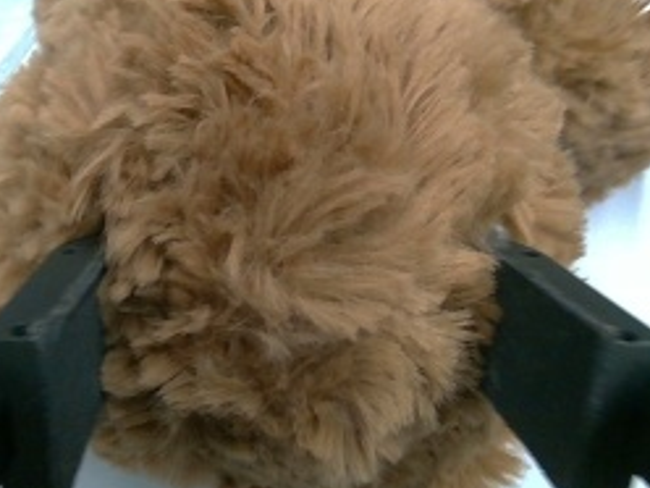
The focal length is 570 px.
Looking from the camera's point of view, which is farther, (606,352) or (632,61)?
(632,61)

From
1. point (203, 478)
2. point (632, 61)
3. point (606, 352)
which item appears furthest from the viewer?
point (632, 61)

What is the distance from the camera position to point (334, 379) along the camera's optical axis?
0.085 m

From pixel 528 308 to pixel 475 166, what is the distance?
0.94 inches

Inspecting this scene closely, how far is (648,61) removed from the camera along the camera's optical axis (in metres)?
0.174

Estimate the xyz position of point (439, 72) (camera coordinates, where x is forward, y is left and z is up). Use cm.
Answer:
(9.6, -1.8, 2.8)

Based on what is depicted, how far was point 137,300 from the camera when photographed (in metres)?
0.085

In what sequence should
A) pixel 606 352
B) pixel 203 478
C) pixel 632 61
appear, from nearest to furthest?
pixel 606 352
pixel 203 478
pixel 632 61

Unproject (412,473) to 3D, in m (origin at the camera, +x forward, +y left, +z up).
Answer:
(0.095, -0.014, -0.037)

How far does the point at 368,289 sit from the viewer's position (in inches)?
3.36

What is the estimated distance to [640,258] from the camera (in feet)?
0.724

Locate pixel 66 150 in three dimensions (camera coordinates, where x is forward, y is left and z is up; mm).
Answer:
(90, 43, 16)

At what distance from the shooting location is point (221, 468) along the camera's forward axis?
0.093 metres

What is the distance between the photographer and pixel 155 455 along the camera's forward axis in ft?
0.302

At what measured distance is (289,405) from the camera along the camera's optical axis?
0.085 meters

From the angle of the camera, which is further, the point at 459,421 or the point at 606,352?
the point at 459,421

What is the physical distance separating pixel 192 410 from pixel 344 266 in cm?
3.1

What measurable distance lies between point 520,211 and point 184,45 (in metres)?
0.064

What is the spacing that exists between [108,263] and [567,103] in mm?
136

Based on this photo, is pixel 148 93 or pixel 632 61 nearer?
pixel 148 93

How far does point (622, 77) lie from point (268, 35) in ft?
0.384

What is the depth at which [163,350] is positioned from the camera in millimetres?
85
